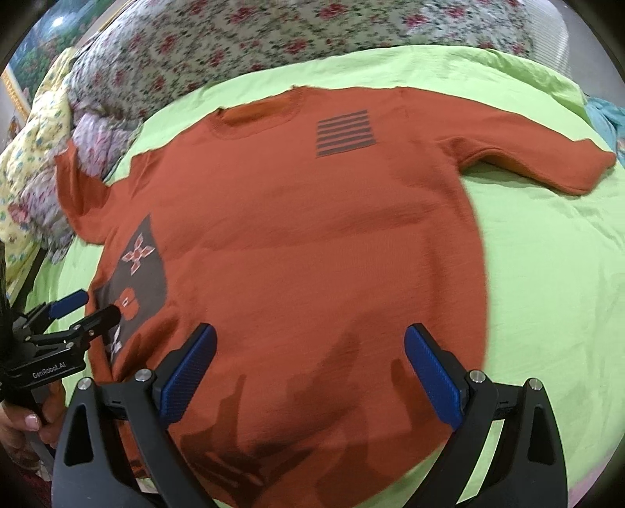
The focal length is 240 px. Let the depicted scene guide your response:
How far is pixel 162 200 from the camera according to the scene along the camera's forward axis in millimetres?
259

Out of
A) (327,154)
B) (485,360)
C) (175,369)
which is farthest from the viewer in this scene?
(327,154)

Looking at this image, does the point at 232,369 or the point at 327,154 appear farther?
the point at 327,154

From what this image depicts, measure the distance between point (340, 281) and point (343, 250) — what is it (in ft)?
0.083

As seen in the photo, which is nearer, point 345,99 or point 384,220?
point 384,220

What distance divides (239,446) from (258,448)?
1.5 centimetres

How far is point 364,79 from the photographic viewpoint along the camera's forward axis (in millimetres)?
327

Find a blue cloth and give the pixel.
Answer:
(606, 113)

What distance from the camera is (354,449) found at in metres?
0.110

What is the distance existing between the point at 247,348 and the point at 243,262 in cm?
7.0

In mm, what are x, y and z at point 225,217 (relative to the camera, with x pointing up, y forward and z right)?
(37, 215, -80)

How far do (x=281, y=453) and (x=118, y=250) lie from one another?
11.75 inches

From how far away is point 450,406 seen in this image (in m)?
0.060

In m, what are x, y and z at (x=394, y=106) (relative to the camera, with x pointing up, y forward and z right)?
(0.192, 0.250, 0.108)

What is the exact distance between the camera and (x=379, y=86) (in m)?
0.309

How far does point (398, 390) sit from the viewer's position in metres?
0.125

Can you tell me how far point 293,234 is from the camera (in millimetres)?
195

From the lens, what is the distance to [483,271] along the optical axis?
0.139m
